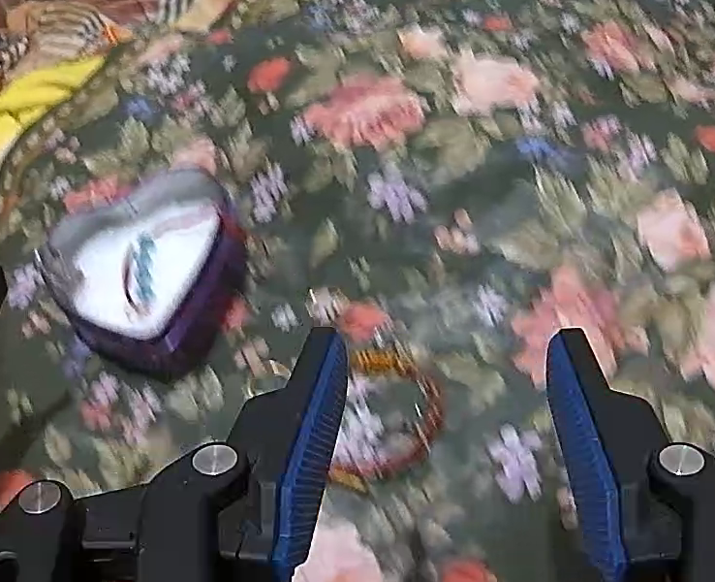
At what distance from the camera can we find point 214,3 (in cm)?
63.1

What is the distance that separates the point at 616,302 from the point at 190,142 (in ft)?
0.842

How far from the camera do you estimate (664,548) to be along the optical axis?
0.063 meters

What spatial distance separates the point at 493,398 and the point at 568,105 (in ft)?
0.552

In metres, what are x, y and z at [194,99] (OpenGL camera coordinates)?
(-0.110, 0.121, -0.369)

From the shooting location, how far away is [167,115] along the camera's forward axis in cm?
36.8

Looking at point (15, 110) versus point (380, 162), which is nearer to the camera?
point (380, 162)

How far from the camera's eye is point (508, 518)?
0.200 meters

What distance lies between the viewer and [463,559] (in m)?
0.196

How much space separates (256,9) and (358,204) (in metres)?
0.374

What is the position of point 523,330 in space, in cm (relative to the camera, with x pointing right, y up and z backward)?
(7.0, -1.8, -24.9)

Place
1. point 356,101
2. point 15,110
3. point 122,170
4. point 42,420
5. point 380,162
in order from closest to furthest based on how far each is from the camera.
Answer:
1. point 42,420
2. point 380,162
3. point 356,101
4. point 122,170
5. point 15,110

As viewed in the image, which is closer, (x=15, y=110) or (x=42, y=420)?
(x=42, y=420)

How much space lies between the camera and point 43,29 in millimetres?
858

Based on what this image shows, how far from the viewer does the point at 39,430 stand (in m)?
0.241

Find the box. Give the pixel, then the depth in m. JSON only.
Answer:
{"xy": [148, 265], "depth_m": 0.271}

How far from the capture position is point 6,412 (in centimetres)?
24.8

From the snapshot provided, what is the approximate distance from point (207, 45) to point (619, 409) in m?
0.390
